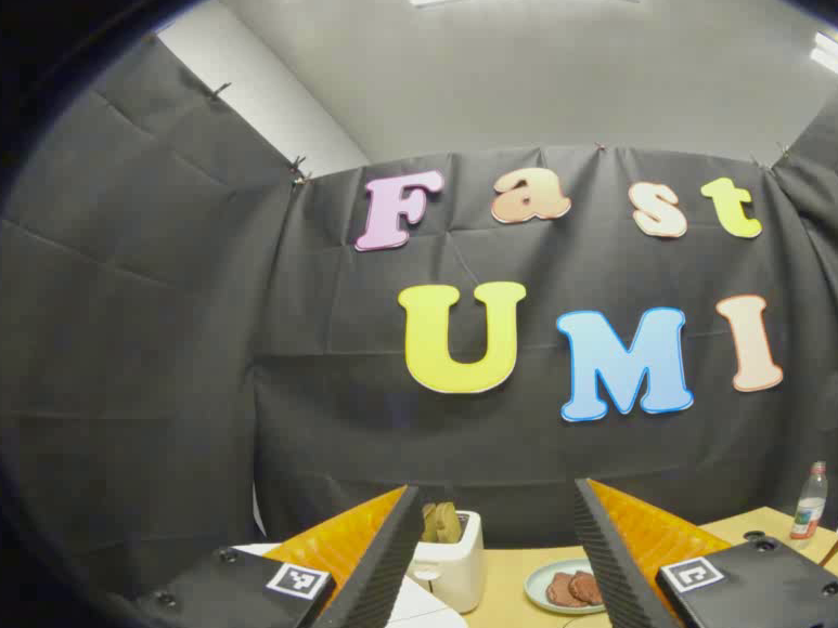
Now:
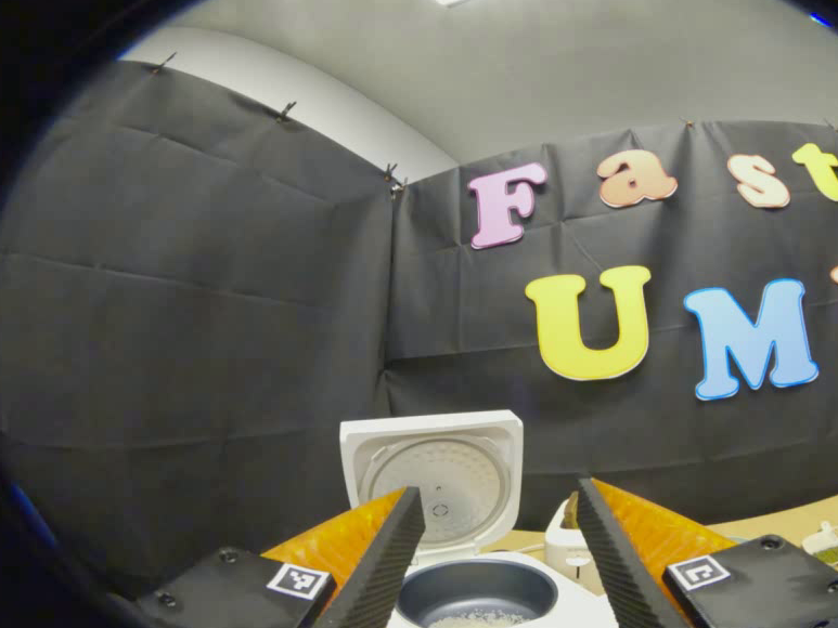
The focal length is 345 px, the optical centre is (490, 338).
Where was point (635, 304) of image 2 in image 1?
[507, 321]
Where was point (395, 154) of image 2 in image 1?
[307, 147]
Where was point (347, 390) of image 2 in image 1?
[214, 382]
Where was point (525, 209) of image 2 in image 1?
[414, 216]
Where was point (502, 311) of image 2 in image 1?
[373, 316]
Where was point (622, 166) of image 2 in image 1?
[521, 182]
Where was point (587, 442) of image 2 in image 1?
[445, 455]
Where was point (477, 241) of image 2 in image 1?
[361, 244]
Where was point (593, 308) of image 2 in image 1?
[464, 320]
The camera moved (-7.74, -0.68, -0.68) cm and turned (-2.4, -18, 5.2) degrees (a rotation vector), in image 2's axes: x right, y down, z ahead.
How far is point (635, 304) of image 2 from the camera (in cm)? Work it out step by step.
In image 1: (507, 321)
Lens distortion: too large to triangulate
Estimated depth ≈ 87.3 cm
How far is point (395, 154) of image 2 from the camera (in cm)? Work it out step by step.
In image 1: (307, 147)
Lens distortion: too large to triangulate
Estimated depth ≈ 230.1 cm
